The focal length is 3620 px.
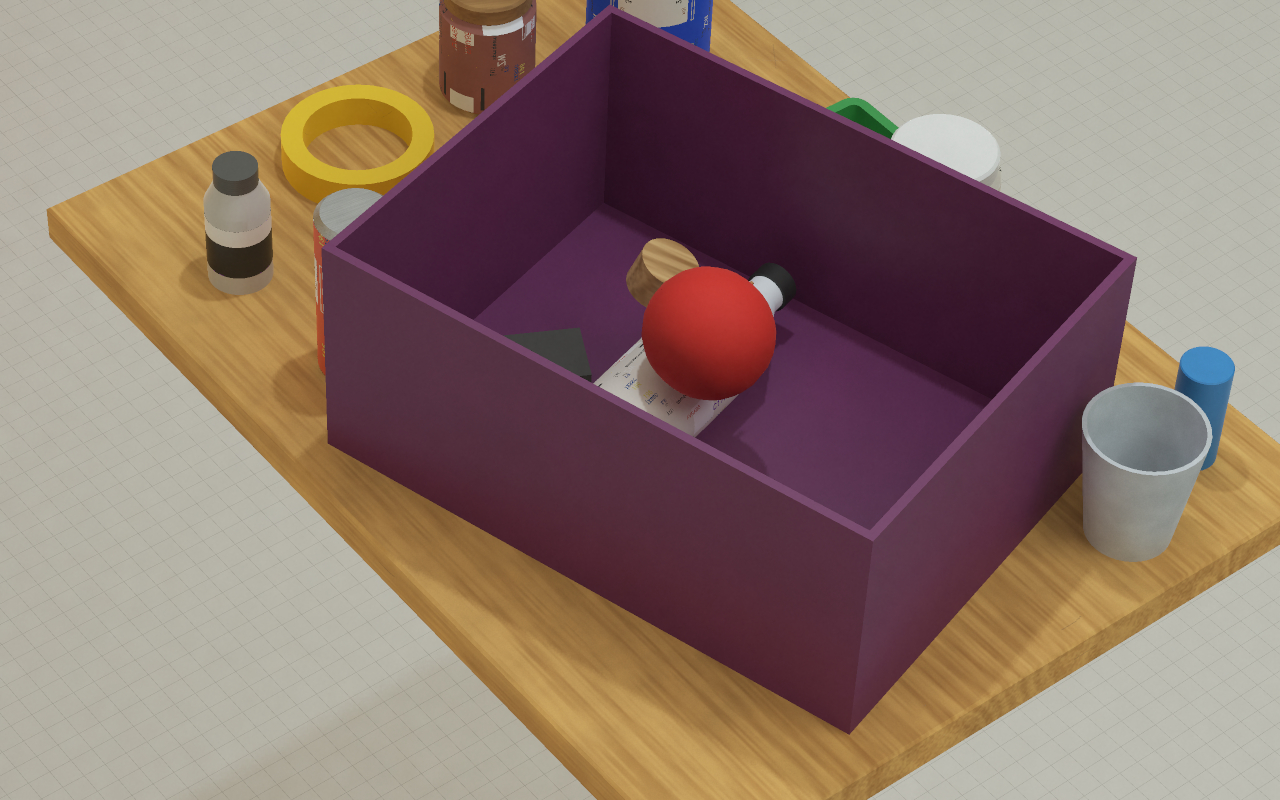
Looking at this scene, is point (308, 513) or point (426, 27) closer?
point (308, 513)

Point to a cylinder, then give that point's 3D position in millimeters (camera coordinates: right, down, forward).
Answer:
(657, 267), at (11, -84, 2310)

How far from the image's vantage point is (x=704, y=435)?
7.675ft

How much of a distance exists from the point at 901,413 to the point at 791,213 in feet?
0.497

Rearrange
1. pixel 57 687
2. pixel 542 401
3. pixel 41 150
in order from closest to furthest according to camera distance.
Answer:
pixel 542 401, pixel 57 687, pixel 41 150

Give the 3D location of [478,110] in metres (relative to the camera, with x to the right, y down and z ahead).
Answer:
(-0.114, -0.204, 2.550)

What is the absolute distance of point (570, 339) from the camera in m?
2.340

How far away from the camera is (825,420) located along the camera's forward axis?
2.353 meters

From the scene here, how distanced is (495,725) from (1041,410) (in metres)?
1.267

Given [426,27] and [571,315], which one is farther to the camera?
[426,27]

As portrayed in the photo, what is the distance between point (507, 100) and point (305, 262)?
219mm

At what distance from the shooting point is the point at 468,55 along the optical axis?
251.8 cm

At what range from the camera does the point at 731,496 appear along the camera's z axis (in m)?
2.104

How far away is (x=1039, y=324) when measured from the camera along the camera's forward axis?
7.564ft

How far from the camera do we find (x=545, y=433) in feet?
7.145

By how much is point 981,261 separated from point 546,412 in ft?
1.052

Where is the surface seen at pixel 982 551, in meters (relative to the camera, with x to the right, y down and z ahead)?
(0.211, 0.093, 2.230)

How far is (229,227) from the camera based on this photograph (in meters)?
2.378
